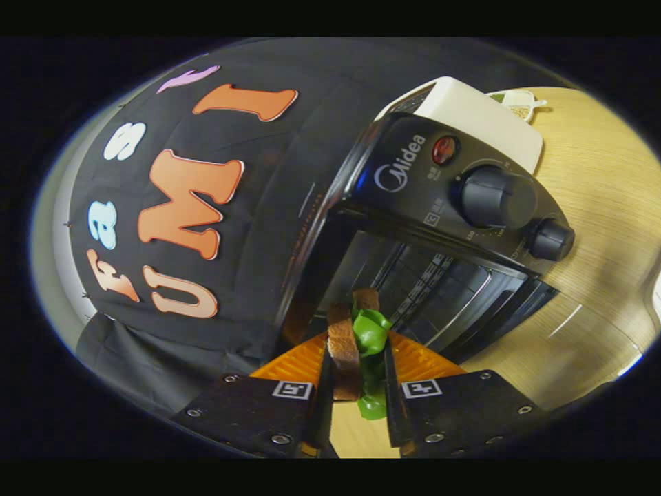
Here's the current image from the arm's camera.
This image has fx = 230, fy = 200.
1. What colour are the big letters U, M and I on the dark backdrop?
The big letters are orange.
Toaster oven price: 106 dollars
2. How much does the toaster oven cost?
The toaster oven costs 106 dollars.
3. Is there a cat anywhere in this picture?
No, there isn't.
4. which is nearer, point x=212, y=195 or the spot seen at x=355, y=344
spot seen at x=355, y=344
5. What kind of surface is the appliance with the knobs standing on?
It is standing on a light wood-grain surface.
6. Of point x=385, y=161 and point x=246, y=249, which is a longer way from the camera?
point x=246, y=249
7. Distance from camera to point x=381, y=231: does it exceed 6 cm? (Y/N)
Y
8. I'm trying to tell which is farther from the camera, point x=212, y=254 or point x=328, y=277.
point x=212, y=254
